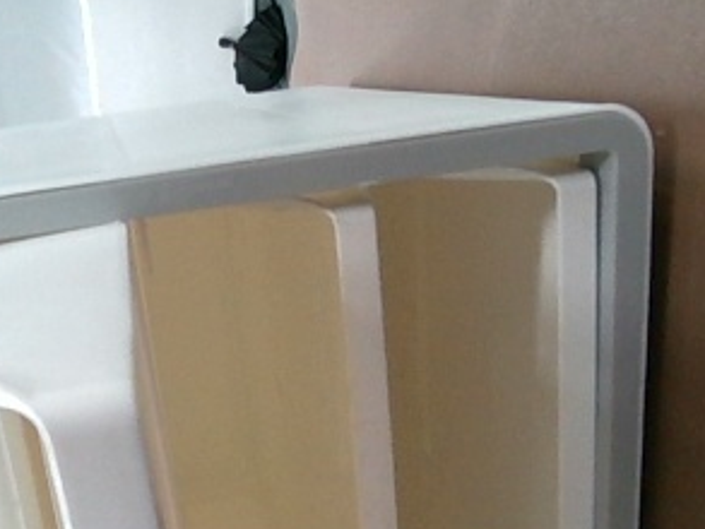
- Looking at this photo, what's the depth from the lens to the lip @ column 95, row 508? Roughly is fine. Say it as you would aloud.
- twelve centimetres
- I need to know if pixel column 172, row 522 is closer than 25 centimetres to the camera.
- yes
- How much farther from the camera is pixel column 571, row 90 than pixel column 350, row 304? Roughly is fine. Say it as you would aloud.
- six centimetres
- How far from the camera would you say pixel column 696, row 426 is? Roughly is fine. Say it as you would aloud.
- twenty-eight centimetres
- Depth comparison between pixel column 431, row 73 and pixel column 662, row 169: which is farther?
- pixel column 431, row 73
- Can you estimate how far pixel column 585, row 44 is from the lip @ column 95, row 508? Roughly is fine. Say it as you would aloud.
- twenty-six centimetres
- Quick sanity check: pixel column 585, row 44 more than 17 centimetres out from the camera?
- yes
